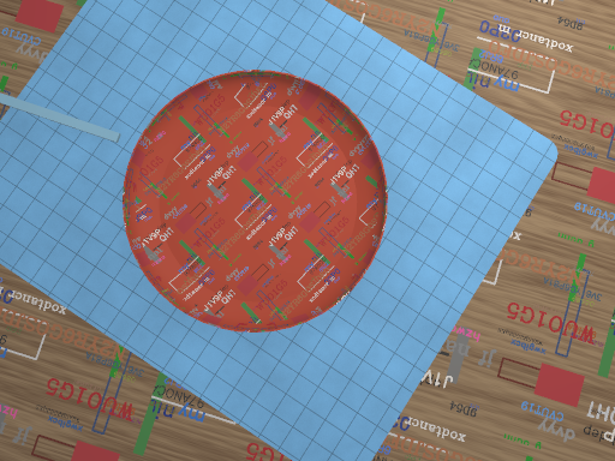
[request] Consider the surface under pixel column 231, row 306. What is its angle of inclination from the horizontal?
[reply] 26 degrees
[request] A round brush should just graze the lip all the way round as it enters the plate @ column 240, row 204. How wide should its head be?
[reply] 216 millimeters
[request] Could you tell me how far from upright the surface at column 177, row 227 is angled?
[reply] 90 degrees
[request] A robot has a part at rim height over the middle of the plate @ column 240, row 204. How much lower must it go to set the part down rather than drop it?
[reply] 23 millimeters
